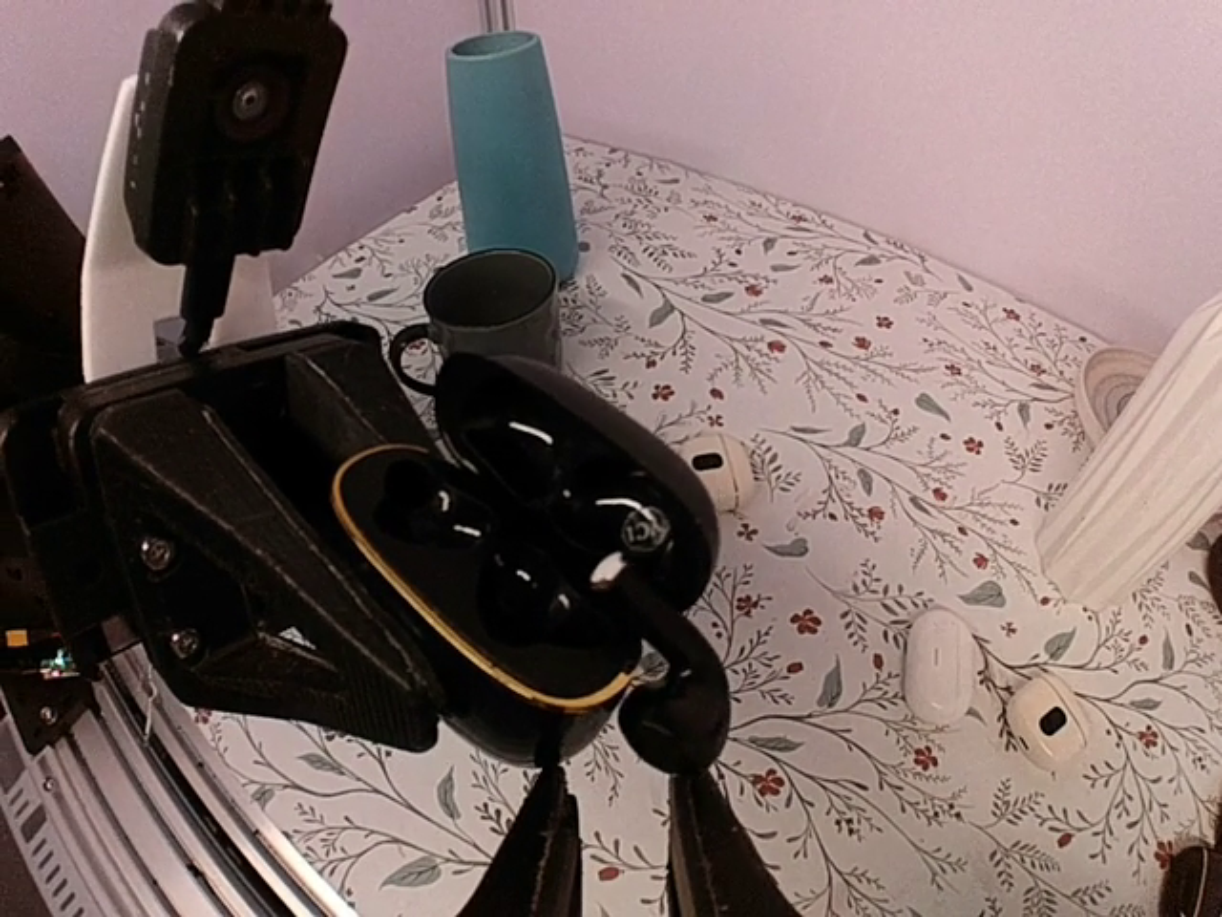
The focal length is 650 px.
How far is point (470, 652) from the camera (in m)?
0.07
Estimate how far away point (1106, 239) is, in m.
0.45
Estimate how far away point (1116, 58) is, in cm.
34.9
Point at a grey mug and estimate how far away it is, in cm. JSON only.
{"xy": [489, 304], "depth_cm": 45.4}
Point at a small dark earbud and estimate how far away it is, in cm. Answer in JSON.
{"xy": [673, 721], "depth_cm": 8.3}
